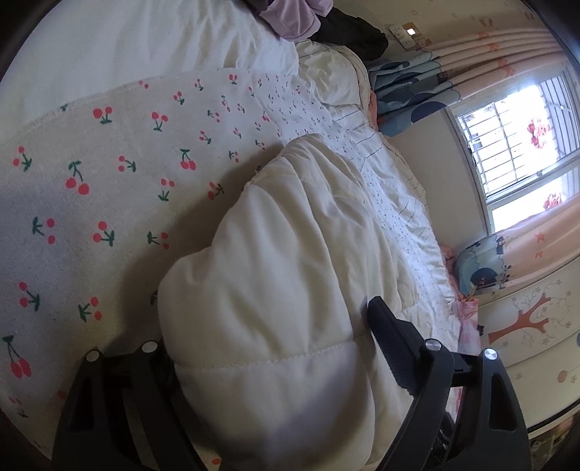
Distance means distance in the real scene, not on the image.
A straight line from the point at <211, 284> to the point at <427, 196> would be 131.7 cm long.
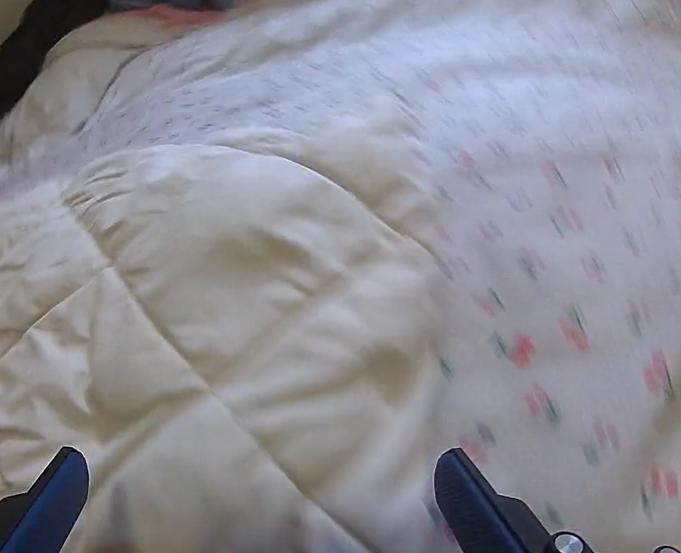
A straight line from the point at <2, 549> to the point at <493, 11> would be 75.4 cm long.
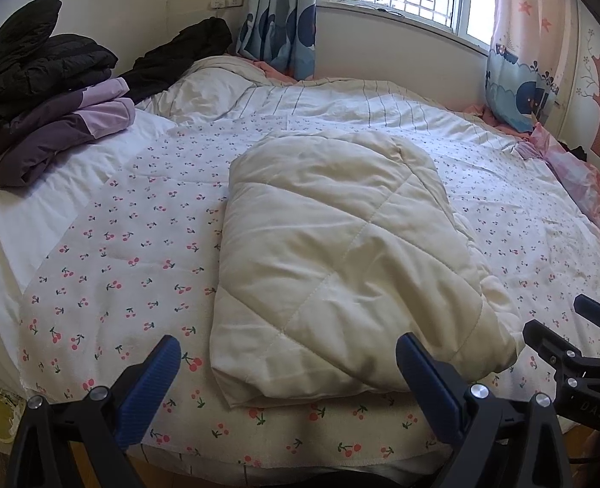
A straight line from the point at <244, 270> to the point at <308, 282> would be 4.1 cm long.
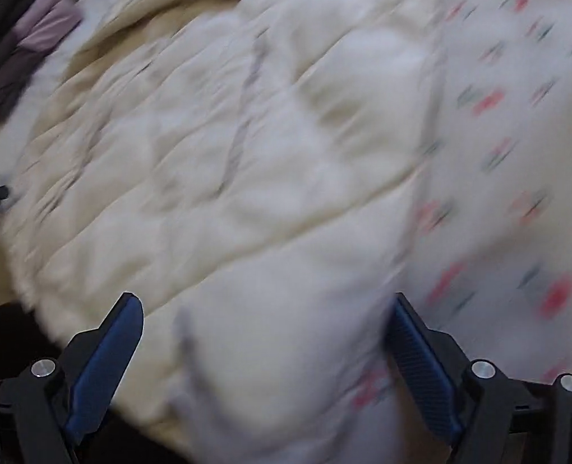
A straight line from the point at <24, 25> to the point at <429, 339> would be 75.9 cm long.
